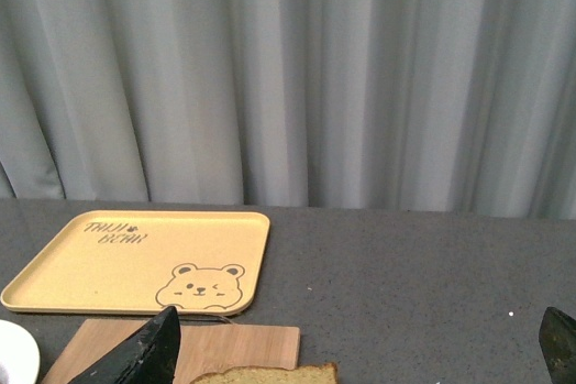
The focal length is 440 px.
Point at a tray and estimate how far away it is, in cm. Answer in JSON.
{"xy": [112, 261], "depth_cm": 59.3}
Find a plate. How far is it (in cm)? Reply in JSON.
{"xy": [8, 351], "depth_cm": 42.9}
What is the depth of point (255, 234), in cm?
64.4
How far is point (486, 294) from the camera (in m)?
0.533
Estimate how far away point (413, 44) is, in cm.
63.0
